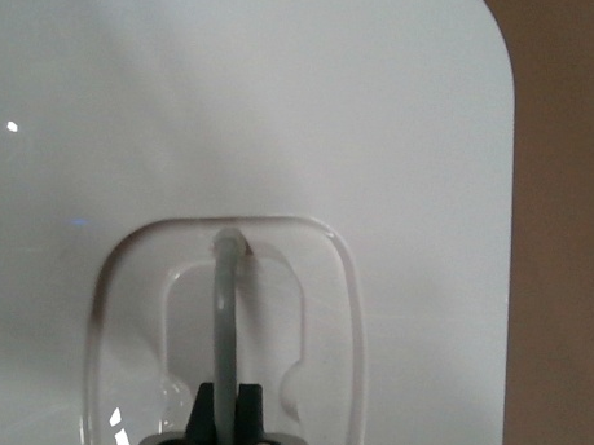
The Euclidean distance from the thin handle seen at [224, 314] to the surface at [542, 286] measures 48cm.
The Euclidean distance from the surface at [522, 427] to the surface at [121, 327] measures 55cm.
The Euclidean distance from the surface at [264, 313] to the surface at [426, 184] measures 8cm.
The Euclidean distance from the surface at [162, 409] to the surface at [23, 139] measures 10cm.
